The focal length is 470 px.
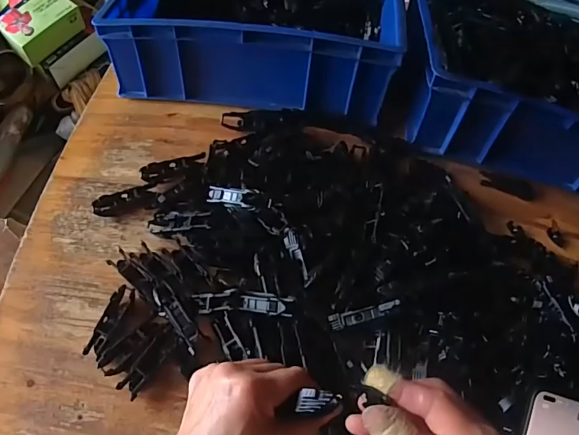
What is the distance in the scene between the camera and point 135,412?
1.168 ft

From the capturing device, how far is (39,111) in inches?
51.03

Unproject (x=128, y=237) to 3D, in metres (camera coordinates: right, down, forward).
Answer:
(-0.161, 0.016, 0.453)

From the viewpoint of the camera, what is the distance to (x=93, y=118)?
0.55 m

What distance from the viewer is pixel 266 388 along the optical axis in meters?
0.27

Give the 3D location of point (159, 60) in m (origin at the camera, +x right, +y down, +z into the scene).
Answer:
(-0.145, -0.186, 0.508)

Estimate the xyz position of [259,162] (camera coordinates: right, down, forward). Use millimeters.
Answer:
(-30, -58, 491)

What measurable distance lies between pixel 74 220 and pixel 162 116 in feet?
0.56

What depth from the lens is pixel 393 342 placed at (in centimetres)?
39.6

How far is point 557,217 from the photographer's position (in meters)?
0.52

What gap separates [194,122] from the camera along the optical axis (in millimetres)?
548

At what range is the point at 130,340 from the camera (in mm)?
384

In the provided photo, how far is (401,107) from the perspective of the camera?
0.56 metres
